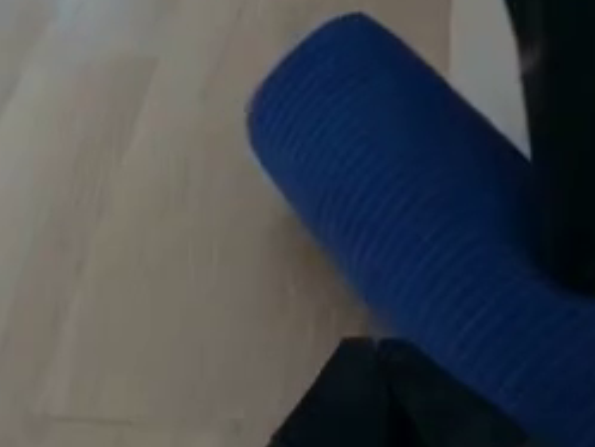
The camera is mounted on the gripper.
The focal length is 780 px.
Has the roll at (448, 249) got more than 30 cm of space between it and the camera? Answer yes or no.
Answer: No
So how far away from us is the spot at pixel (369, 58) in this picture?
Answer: 16.1 cm
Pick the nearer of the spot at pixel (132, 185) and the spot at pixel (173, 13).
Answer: The spot at pixel (132, 185)
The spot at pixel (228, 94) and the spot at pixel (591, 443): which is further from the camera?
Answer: The spot at pixel (228, 94)
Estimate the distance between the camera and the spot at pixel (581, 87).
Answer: 12.1 cm
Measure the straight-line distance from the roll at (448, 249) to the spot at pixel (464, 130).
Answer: 2.6 cm
